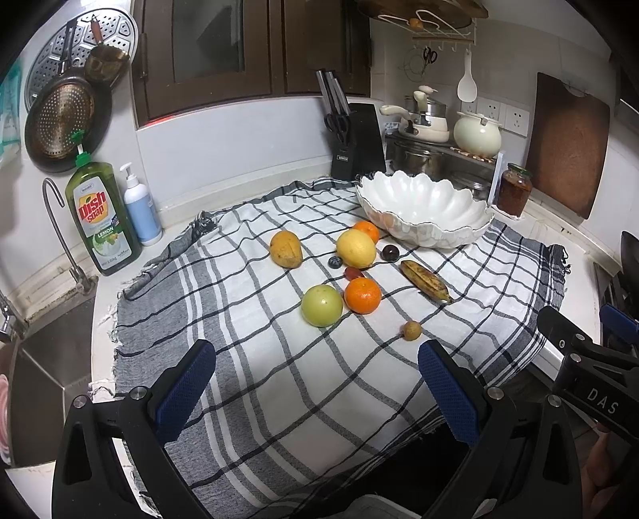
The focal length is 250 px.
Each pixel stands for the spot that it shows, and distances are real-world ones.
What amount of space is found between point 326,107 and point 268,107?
16.4 cm

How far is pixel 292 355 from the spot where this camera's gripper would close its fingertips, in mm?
142

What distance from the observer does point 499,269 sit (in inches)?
14.09

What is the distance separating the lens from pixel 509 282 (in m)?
0.329

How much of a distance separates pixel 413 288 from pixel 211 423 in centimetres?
30.6

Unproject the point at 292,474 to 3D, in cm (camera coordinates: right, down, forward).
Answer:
(-2.1, 17.7, 15.8)

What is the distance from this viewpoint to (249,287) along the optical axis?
0.344m

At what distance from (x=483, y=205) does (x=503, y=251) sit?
105 mm

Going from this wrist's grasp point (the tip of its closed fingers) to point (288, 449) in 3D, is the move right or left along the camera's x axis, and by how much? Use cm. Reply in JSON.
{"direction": "left", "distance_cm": 2.5}

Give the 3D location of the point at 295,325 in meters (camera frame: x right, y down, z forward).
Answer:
(-0.025, 0.066, 0.289)

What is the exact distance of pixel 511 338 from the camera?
25.7cm

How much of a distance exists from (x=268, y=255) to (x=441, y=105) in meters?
0.698

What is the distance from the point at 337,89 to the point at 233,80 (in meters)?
0.270

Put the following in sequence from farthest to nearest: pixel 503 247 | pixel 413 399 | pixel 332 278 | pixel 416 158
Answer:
pixel 416 158 → pixel 503 247 → pixel 332 278 → pixel 413 399

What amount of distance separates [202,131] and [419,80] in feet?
2.390

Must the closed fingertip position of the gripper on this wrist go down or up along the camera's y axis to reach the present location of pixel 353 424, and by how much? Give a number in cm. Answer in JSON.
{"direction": "down", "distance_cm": 10.9}

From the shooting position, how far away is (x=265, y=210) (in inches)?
20.74

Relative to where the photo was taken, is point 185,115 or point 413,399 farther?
point 185,115

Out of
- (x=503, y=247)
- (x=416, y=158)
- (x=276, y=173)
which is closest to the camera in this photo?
(x=503, y=247)

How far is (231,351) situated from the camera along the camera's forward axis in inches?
10.24

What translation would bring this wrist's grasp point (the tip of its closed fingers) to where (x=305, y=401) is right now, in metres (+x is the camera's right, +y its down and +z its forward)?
(-0.011, 0.092, 0.086)

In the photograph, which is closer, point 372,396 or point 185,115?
point 372,396

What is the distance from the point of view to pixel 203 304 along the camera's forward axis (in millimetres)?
317

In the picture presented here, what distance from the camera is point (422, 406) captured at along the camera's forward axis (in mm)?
206

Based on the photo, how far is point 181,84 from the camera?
15.63 inches

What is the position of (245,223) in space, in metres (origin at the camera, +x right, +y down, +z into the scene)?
(-0.142, -0.095, 0.472)
